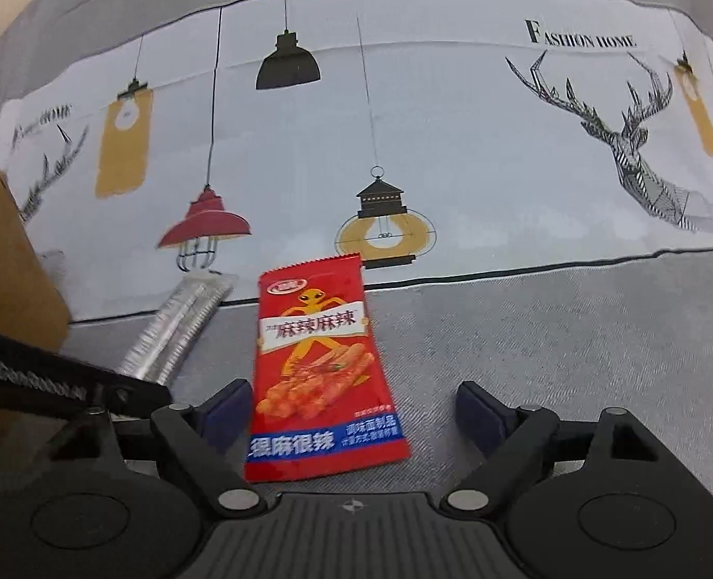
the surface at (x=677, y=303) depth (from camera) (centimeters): 17.5
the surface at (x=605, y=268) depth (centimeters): 21.1
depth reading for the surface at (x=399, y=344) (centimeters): 19.0
